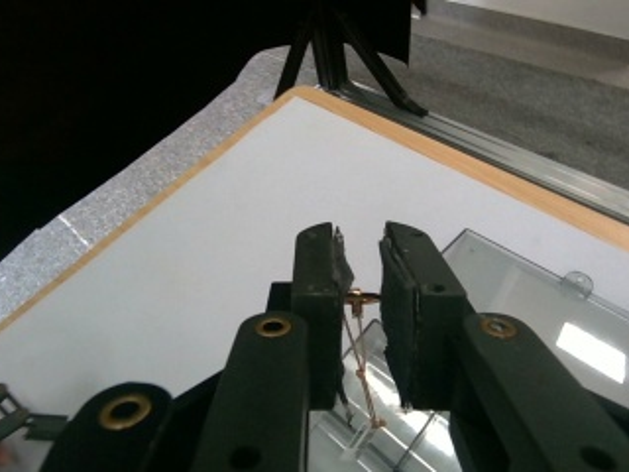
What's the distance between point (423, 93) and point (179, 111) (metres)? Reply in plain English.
About 0.82 metres.
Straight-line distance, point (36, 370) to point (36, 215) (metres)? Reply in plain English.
Roughly 0.96 metres.
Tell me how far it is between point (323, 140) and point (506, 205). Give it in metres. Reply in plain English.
That's roughly 0.20 metres.
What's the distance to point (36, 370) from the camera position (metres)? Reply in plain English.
0.36 metres or so.
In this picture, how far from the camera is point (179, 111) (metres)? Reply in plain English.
1.32 metres or so.
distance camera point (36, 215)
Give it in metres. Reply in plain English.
Depth: 1.16 metres.
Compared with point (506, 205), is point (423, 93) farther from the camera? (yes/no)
Yes
